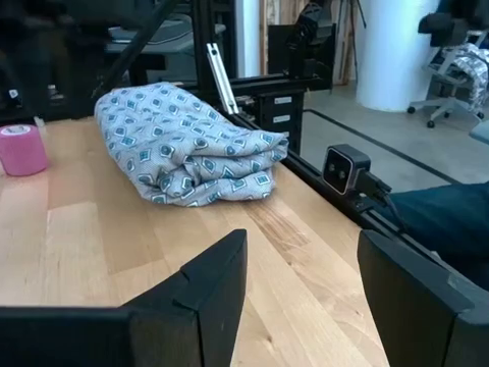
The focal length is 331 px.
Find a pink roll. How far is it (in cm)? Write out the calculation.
Position in the image: (19, 149)
Opposite edges: (13, 126), (26, 175)
Size in the image = √((26 - 13)² + (175 - 126)²) = 51 px
True size ≈ 6.1 cm
Distance from the camera = focal length × true size / size in the image = 331 × 6.1 / 51 = 39.6 cm
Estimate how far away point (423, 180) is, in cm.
201.3
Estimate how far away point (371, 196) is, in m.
0.347
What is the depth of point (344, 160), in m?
0.359
